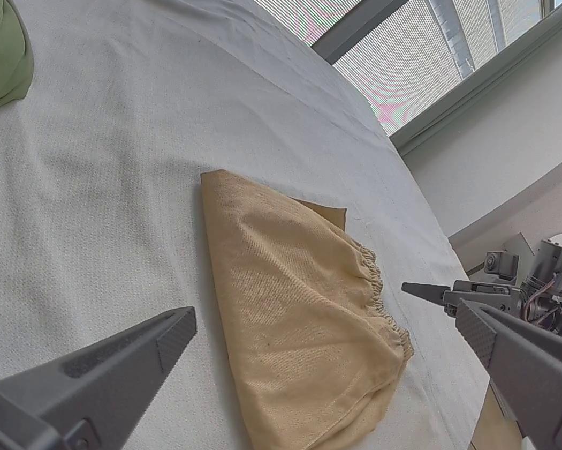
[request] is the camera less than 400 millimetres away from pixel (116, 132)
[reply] yes
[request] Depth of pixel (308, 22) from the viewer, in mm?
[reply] Estimated at 1142 millimetres.
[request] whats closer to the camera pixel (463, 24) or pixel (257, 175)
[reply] Pixel (257, 175) is closer.
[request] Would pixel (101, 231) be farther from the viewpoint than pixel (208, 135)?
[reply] no
